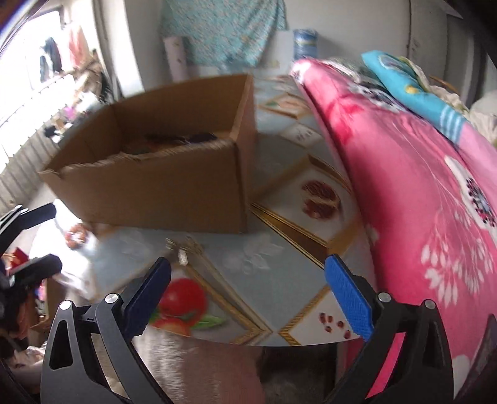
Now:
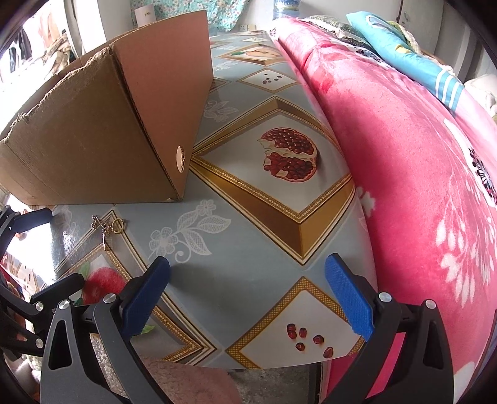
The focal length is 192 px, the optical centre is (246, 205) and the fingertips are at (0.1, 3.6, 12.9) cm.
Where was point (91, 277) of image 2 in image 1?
[170, 285]
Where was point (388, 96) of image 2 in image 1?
[393, 149]
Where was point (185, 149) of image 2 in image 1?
[248, 197]
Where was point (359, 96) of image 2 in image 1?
[371, 150]
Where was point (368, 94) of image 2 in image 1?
[378, 147]
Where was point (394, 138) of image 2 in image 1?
[394, 186]
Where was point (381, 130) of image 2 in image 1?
[386, 179]
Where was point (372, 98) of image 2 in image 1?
[381, 151]
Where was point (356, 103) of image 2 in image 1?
[368, 156]
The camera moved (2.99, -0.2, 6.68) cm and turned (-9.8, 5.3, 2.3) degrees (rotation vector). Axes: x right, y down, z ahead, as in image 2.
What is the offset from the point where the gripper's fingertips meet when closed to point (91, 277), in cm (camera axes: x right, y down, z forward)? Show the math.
Same point in image 1: (170, 285)
Lens distortion: too large to triangulate
Depth: about 10.5 cm
Right of the camera: about -12.1 cm
Down from the camera: about 5.6 cm
Offset = (right, down, depth) - fingertips = (-12.1, 5.6, 10.5) - (0.1, 3.6, 12.9) = (-12.2, 2.0, -2.4) cm
If I closed now, would that point be between the fingertips? no
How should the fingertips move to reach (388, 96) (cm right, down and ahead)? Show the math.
Same point in image 1: (393, 149)
Lens distortion: large, but it has little effect on this depth
With the camera's turn undone = (393, 149) rotated by (9.8, -5.3, -2.3) degrees = (372, 110)
Shift in x = 372 - 388 = -16 px
Pixels from centre = 372 - 246 = 126 px
Depth = (focal length * move right - pixels from centre * move ahead) / shift = (192 * 2.99 - 126 * 6.68) / (-16) = (574.08 - 841.68) / (-16) = -267.6 / (-16) = 16.7 cm
Right of the camera: about 18.6 cm
Down from the camera: about -14.3 cm
Offset = (right, down, depth) - fingertips = (18.6, -14.3, 16.7) - (0.1, 3.6, 12.9) = (18.5, -17.9, 3.8) cm
If I closed now, would that point be between the fingertips? no
